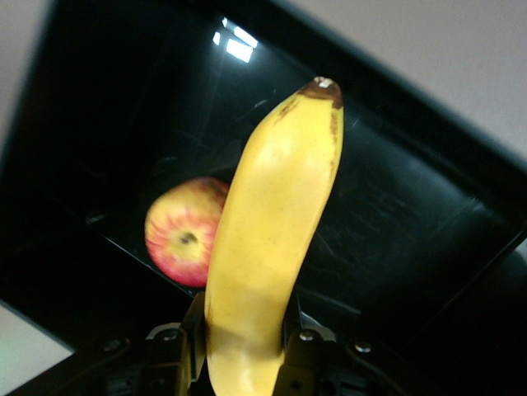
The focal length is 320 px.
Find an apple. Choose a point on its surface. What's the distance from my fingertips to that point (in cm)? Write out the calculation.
Where the fingertips would meet: pixel (246, 322), depth ≈ 16.4 cm
Apple: pixel (182, 220), depth ≈ 20.7 cm
Ahead = object depth - fingertip depth = 20.7 - 16.4 = 4.3 cm
Right of the fingertips ≈ -4.4 cm
Down from the fingertips ≈ -5.0 cm
Straight-line distance = sqrt(ahead^2 + right^2 + down^2) = sqrt(4.3^2 + (-4.4)^2 + (-5.0)^2) = 7.9 cm
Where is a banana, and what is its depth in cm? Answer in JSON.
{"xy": [286, 171], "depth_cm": 10.5}
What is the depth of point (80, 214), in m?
0.283
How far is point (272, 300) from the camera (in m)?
0.121
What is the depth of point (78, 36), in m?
0.176
